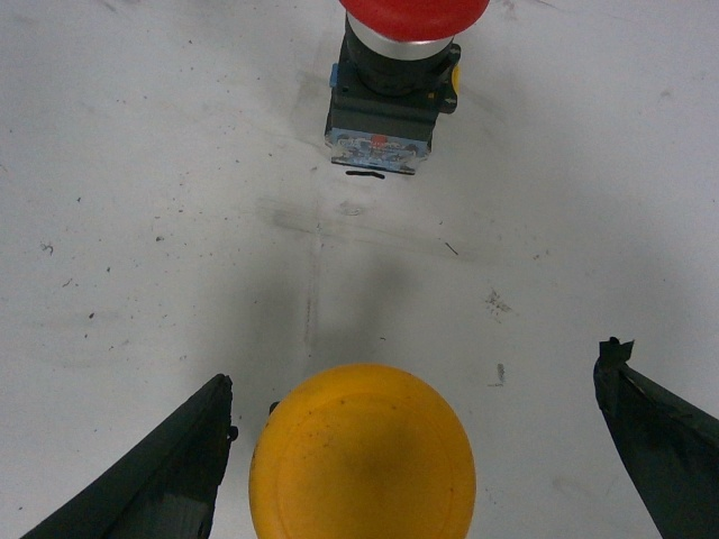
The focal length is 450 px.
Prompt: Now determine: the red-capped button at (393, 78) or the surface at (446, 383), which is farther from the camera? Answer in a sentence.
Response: Seen from the camera, of the red-capped button at (393, 78) and the surface at (446, 383) the further one is the surface at (446, 383).

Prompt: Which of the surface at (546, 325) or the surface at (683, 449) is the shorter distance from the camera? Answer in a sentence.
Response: Between the surface at (546, 325) and the surface at (683, 449), the one closer to the camera is the surface at (683, 449).

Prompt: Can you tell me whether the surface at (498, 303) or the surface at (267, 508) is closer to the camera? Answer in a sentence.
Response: The nearer to the camera, of the surface at (498, 303) and the surface at (267, 508), is the surface at (267, 508).

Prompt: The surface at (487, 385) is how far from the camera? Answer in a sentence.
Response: The surface at (487, 385) is at a depth of 6.0 in.

